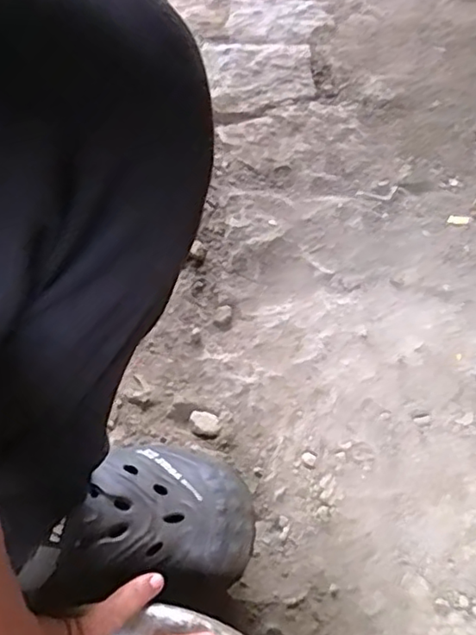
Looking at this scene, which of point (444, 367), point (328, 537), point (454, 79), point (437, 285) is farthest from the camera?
point (454, 79)

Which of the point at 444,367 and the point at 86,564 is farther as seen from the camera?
the point at 444,367

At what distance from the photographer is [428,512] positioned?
1.724 feet

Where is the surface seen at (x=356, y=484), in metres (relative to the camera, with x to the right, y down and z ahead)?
(0.107, 0.149, 0.540)

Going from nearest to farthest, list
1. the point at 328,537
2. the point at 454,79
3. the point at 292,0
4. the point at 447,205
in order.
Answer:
the point at 328,537, the point at 447,205, the point at 454,79, the point at 292,0

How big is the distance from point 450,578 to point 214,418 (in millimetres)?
244

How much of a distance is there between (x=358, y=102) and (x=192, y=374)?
1.614 feet

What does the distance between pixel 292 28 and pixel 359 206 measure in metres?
0.417

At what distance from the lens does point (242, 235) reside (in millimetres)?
691

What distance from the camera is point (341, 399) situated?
58.7 centimetres

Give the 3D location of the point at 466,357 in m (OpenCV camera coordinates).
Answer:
(0.232, 0.041, 0.604)

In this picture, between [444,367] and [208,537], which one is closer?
[208,537]

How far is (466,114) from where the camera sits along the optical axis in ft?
2.719

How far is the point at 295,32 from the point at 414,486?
74.1 cm

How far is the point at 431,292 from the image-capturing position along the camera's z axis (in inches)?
26.09

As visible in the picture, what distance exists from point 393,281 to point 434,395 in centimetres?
14.7

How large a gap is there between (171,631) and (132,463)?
0.137 m

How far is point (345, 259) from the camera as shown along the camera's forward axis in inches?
27.11

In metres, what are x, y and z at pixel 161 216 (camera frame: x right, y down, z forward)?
(-0.030, -0.040, 0.239)

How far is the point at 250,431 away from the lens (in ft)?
1.873

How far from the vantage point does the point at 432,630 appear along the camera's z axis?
0.476m

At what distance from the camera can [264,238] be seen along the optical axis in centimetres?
68.6

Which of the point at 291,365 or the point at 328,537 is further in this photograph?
the point at 291,365
